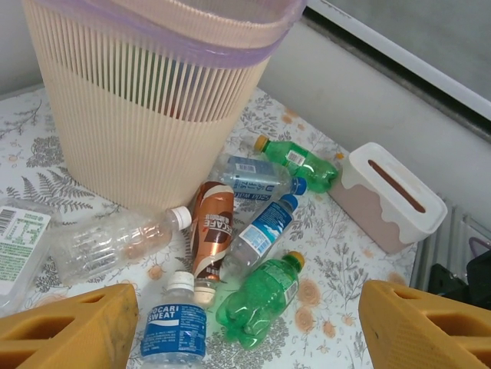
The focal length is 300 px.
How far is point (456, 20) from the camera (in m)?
0.58
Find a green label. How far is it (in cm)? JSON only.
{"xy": [19, 238], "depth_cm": 32.0}
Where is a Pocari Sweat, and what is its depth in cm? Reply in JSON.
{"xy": [173, 330], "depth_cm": 29.5}
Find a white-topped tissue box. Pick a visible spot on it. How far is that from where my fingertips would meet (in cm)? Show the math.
Where the fingertips would meet: at (248, 297), depth: about 9.3 cm
White-topped tissue box: at (387, 195), depth: about 50.7 cm
Ahead = object depth - fingertip depth = 50.7 - 9.3 = 41.4 cm
Right of the fingertips: about 24.4 cm
Down from the fingertips: about -1.6 cm
Total distance = sqrt(ahead^2 + right^2 + down^2) = sqrt(41.4^2 + 24.4^2 + (-1.6)^2) = 48.1 cm
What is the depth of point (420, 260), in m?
0.57
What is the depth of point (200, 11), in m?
0.21
